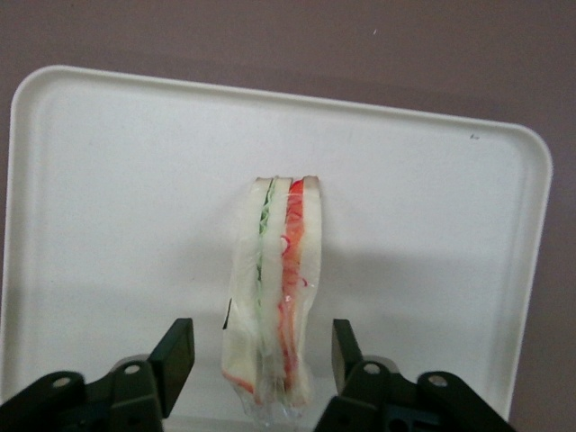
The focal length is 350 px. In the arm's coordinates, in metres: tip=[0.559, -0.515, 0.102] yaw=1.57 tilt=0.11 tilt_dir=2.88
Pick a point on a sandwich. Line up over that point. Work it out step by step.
Sandwich: at (275, 297)
Spot straight below the gripper: (266, 317)
Error right in the picture ≈ 0.005 m
Error up in the picture ≈ 0.010 m
Picture right, in the arm's axes = (cos(yaw), sin(yaw)) = (cos(1.57), sin(1.57)) = (0.001, 1.000)
Picture up, in the arm's axes = (-sin(yaw), cos(yaw)) = (-1.000, 0.001)
Move = error right × picture right + error up × picture up = 0.005 × (0.001, 1.000) + 0.010 × (-1.000, 0.001) = (-0.010, 0.005) m
Goal = tip + move = (0.559, -0.515) + (-0.010, 0.005) = (0.549, -0.510) m
Length of the move = √((-0.010)² + 0.005²) = 0.011 m
Lined up before moving (within 0.02 m)? 0.011 < 0.02, so yes
